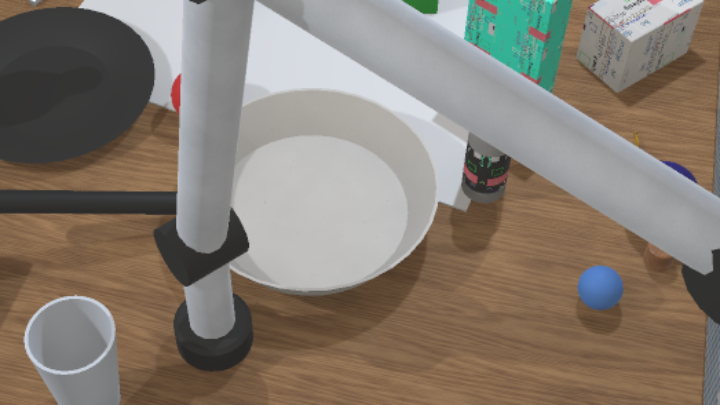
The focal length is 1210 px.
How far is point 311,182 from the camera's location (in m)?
1.18

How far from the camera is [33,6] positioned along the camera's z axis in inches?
52.40

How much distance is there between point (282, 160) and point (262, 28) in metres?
0.19

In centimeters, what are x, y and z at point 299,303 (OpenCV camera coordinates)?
(-5.5, 9.3, 110.5)

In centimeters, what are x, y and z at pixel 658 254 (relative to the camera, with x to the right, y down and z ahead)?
(27.1, 4.7, 111.9)

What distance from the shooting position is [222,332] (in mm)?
1037

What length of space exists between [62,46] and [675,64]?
65.3 cm

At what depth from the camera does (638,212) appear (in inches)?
25.56

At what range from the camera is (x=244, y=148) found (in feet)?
3.92

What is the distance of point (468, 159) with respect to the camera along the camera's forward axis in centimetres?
114.2

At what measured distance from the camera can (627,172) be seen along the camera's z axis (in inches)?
25.34

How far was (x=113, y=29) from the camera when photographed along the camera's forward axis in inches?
50.70
